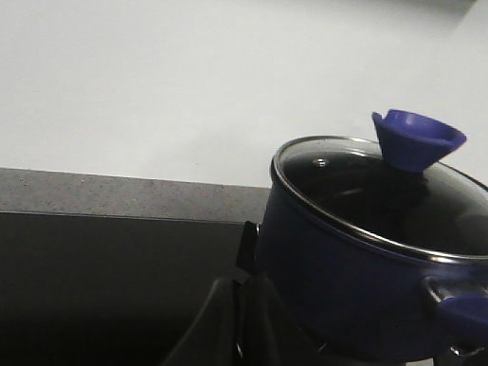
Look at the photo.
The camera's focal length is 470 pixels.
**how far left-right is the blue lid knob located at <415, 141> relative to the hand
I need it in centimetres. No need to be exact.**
Probably 11 centimetres right.

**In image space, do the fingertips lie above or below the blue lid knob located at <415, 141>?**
In the image, the fingertips are below the blue lid knob located at <415, 141>.

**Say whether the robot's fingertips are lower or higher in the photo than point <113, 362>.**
In the photo, the robot's fingertips appear higher than point <113, 362>.

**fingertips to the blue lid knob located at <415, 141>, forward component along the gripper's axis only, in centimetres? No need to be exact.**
18 centimetres or so.

